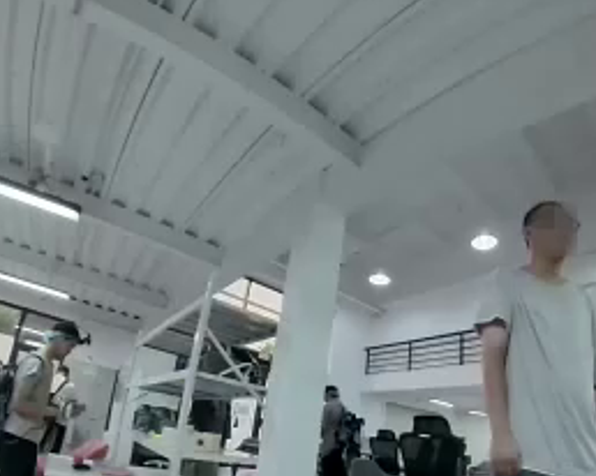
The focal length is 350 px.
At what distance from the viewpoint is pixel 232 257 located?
341.0 centimetres

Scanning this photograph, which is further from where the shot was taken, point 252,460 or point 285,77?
point 285,77

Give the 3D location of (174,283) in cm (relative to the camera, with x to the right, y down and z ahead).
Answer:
(-169.6, 56.5, 471.1)

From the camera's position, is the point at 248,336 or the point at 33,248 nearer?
the point at 248,336

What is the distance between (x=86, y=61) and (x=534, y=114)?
94.33 inches

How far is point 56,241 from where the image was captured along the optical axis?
400.3 centimetres

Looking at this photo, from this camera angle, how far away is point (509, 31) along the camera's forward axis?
1439 millimetres

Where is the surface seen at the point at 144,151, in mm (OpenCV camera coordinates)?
(-1115, -664, 2571)

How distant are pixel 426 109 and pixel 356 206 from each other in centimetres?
73.9

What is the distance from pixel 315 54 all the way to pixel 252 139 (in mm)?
754

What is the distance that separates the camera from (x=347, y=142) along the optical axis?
6.962 feet

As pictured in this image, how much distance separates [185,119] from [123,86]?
1.420 ft

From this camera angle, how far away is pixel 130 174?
2817 mm

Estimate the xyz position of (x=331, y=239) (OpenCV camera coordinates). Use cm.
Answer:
(21.3, 0.3, 227.5)

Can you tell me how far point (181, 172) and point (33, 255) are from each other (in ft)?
10.133

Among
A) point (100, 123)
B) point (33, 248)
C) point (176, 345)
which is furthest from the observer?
point (33, 248)

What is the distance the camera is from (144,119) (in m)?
2.316

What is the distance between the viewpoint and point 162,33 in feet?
5.141

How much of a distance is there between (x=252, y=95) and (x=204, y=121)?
0.627 m

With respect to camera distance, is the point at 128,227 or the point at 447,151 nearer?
the point at 447,151

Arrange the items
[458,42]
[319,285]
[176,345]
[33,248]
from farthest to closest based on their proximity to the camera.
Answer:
[33,248], [176,345], [319,285], [458,42]

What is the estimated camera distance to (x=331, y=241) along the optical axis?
7.436ft

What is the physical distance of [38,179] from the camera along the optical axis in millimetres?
2332
